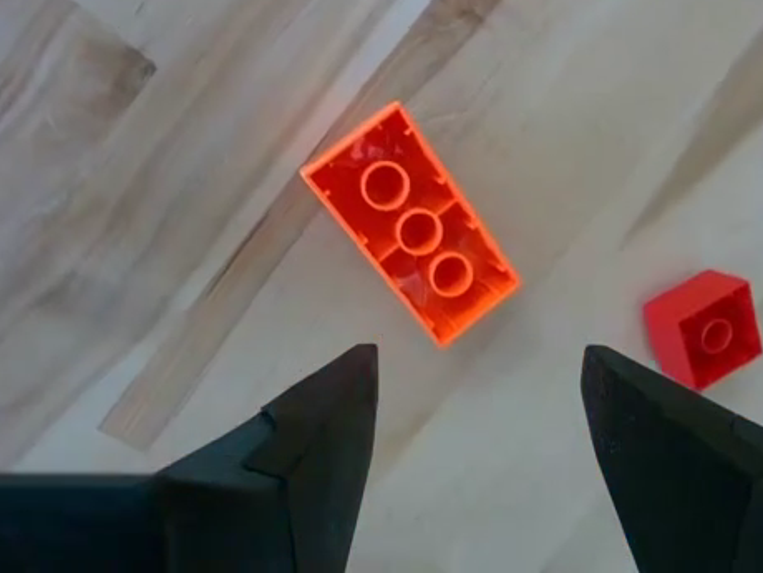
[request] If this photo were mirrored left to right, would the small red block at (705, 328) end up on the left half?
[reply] yes
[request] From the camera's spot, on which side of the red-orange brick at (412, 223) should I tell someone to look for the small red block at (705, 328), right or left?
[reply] right
